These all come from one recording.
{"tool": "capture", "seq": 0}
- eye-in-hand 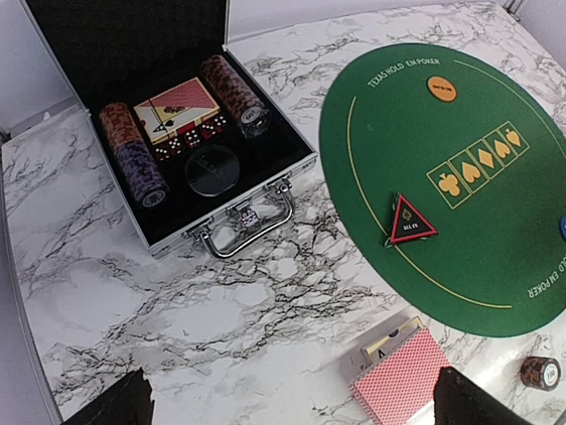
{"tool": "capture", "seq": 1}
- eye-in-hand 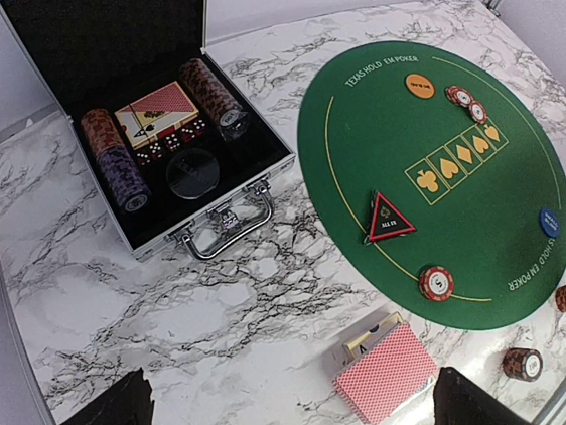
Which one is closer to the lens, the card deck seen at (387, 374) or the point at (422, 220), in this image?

card deck seen at (387, 374)

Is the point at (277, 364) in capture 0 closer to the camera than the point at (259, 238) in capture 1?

Yes.

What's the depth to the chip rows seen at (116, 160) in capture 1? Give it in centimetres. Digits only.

33.4

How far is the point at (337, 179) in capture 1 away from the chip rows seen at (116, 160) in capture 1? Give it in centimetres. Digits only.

25.4

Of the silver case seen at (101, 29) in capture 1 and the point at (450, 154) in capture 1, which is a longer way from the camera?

point at (450, 154) in capture 1

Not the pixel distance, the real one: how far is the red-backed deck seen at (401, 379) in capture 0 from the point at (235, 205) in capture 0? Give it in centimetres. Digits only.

23.3

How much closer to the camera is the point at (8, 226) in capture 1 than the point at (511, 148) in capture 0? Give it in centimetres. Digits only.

10.6

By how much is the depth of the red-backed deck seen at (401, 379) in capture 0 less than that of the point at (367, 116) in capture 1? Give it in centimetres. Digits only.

17.0

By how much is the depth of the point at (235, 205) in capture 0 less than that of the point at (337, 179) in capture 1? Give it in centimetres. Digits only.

6.3

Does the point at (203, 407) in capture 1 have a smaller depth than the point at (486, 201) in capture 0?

Yes.

